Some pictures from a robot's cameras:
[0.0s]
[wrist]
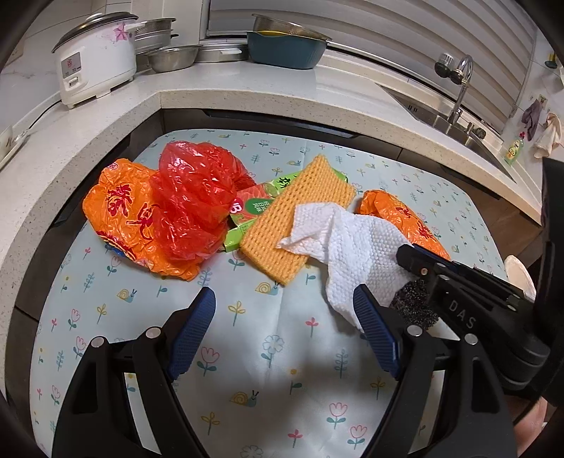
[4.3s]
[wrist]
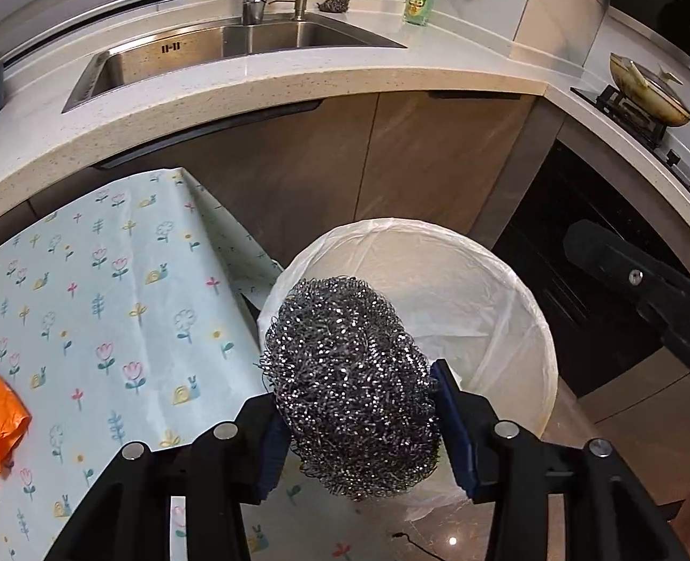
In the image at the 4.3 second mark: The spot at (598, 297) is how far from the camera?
71.1 cm
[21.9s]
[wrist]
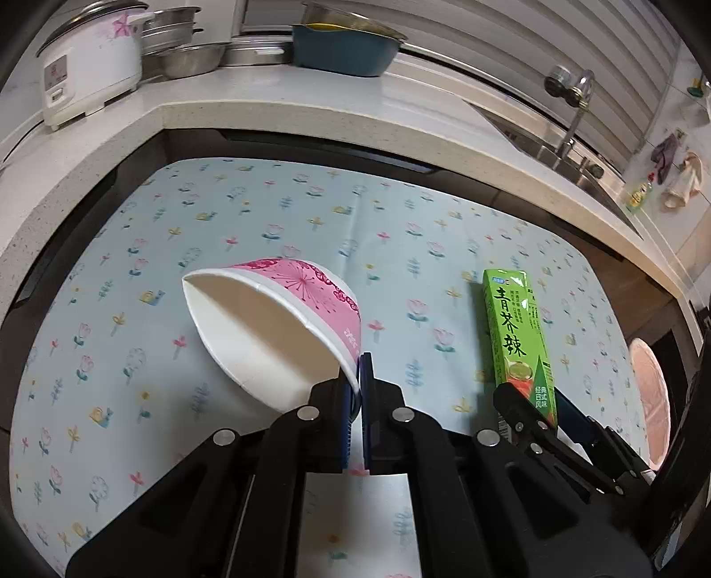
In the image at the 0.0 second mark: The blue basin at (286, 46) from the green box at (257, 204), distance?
54.7 cm
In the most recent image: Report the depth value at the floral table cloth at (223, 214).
23.0 cm
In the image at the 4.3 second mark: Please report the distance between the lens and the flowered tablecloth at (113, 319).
19.9 cm
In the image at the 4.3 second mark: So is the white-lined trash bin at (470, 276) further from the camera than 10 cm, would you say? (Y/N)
Y
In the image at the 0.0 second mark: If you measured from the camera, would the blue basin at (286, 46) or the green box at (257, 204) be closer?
the green box
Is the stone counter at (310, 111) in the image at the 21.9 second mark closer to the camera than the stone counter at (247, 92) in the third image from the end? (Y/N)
Y
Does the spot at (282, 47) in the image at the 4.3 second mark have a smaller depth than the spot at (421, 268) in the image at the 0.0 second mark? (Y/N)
N
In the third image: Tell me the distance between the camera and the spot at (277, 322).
13.6 cm
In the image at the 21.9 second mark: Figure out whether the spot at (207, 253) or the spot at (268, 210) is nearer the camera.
the spot at (207, 253)
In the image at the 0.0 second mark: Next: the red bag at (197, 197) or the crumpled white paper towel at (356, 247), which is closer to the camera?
the red bag
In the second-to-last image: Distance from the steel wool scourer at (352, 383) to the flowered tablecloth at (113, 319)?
20.8 cm
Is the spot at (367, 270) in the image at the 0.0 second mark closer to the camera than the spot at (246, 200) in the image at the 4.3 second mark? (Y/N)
Y
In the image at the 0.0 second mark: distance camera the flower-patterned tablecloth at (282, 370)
14.0 cm
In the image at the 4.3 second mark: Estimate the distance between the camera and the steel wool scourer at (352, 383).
8.6 cm
